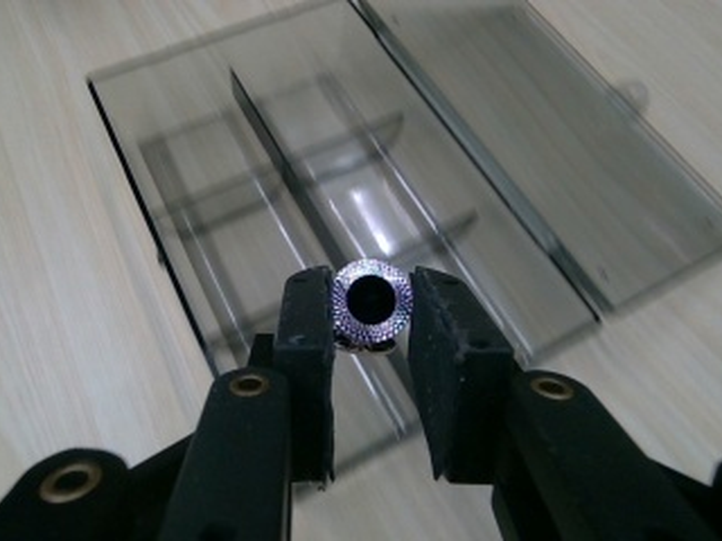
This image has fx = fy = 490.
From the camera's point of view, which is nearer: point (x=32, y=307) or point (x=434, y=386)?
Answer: point (x=434, y=386)
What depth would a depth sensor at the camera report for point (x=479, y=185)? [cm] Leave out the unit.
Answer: 24
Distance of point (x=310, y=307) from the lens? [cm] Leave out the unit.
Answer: 8
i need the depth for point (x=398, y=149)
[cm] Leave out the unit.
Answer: 25
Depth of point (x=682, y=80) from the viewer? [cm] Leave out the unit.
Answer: 29
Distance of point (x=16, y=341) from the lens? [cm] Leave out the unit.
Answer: 19
